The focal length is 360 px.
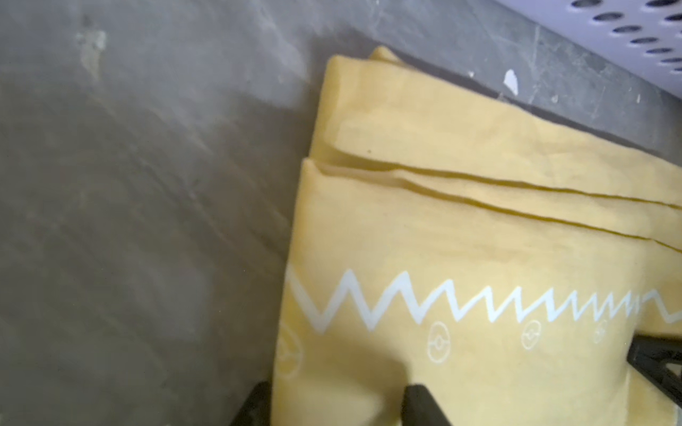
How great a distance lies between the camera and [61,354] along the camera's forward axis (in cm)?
7.4

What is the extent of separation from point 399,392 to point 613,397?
15.1 centimetres

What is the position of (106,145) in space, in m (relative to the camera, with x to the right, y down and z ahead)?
(-0.049, -0.014, 0.074)

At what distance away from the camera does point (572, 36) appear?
0.463 ft

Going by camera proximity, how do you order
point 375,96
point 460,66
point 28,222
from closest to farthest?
1. point 28,222
2. point 375,96
3. point 460,66

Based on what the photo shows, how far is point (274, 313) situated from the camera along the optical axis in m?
0.10

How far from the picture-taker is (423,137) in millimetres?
101

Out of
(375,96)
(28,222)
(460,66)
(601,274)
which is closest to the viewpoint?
(28,222)

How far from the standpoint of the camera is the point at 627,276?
0.17 metres

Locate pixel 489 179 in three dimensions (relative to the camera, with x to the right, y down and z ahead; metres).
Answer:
(0.048, -0.010, 0.115)

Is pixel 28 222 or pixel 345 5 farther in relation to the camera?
pixel 345 5

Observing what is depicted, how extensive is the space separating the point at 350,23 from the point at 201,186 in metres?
0.06

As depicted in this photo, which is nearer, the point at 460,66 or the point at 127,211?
the point at 127,211

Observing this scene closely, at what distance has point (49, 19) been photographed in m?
0.07

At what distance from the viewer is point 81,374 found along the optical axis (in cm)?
7.7

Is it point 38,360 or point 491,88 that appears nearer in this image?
point 38,360

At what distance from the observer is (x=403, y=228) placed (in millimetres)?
97

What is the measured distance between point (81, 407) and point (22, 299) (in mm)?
26

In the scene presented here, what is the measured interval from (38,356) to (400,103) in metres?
0.10

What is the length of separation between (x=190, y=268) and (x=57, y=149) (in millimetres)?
35

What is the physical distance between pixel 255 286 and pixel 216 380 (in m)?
0.02

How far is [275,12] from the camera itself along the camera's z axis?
88 mm

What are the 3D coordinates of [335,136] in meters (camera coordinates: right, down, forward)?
(-0.001, -0.019, 0.091)
